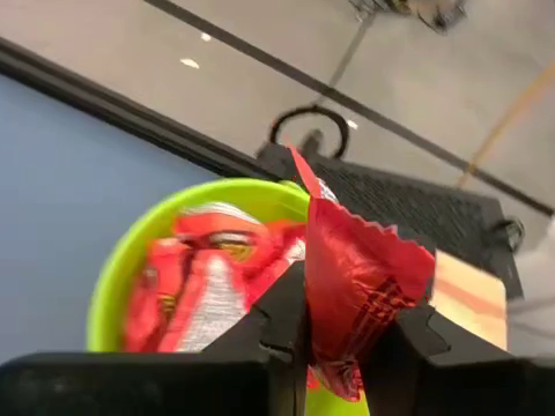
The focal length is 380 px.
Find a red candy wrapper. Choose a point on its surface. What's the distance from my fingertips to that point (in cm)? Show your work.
Where the fingertips would meet: at (335, 274), depth ≈ 10.9 cm
Red candy wrapper: at (360, 283), depth ≈ 7.3 cm
Ahead = object depth − fingertip depth = 7.3 − 10.9 = -3.6 cm
Right of the fingertips ≈ 0.1 cm
Down from the fingertips ≈ -0.4 cm
Distance = √(ahead² + right² + down²) = √((-3.6)² + 0.1² + (-0.4)²) = 3.6 cm
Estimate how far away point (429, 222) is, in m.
0.78
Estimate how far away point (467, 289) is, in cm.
38.7
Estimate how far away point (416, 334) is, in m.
0.07
